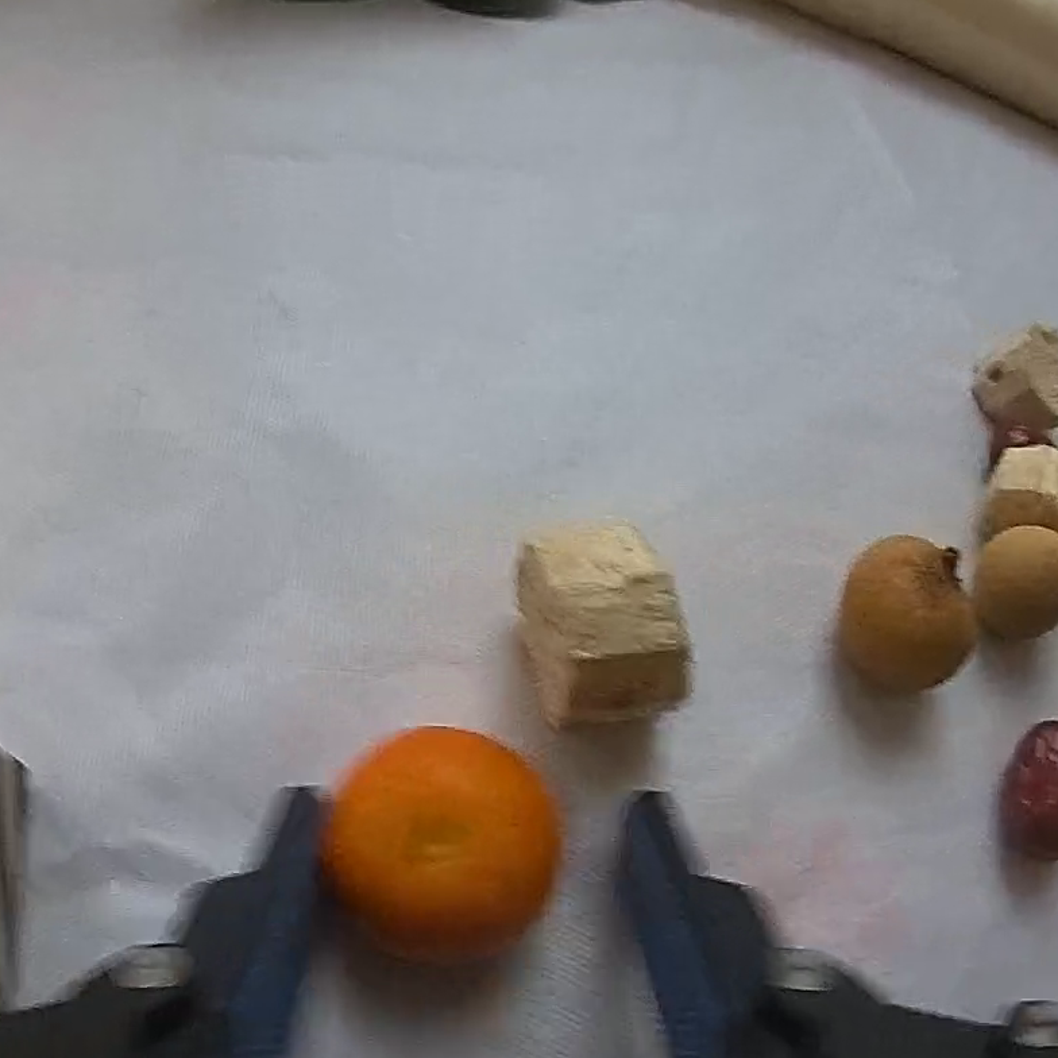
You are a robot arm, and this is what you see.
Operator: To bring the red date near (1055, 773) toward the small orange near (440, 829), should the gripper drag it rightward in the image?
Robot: No.
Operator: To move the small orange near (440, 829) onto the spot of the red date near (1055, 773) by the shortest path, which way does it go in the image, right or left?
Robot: Right.
